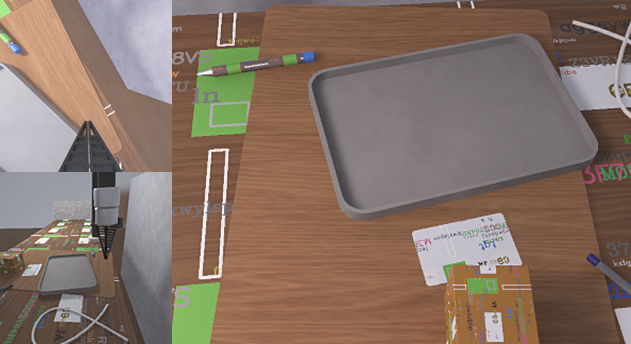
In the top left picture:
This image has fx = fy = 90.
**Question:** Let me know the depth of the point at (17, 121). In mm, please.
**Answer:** 168

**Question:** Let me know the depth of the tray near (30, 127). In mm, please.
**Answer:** 171

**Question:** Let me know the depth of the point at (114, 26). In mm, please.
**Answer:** 566

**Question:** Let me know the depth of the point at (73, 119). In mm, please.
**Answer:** 175

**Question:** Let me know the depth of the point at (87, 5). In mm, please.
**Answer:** 734

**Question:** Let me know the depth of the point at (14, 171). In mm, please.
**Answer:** 184

